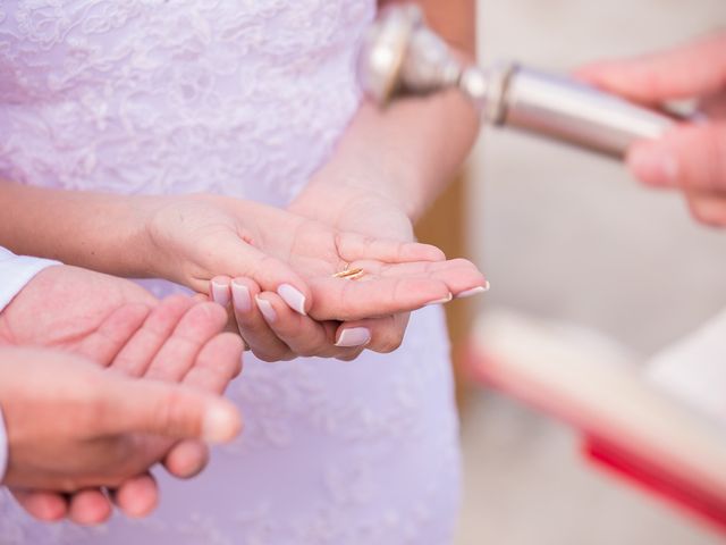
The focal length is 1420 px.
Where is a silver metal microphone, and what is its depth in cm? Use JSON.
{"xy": [498, 89], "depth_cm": 68.6}
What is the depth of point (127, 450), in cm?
65.1
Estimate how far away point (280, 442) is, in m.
0.860
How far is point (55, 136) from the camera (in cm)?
79.1
